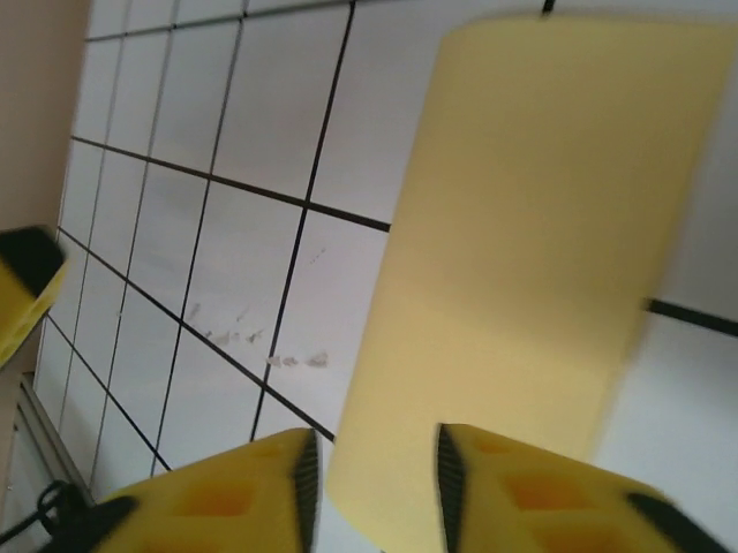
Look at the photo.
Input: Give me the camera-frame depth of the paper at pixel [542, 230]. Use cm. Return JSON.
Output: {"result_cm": 15.2}
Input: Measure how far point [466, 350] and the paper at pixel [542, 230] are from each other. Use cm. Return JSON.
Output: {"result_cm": 5.1}
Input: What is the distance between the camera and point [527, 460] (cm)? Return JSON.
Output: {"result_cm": 7.2}
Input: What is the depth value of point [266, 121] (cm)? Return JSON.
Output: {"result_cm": 25.8}
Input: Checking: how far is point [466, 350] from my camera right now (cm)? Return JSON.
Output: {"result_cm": 16.9}
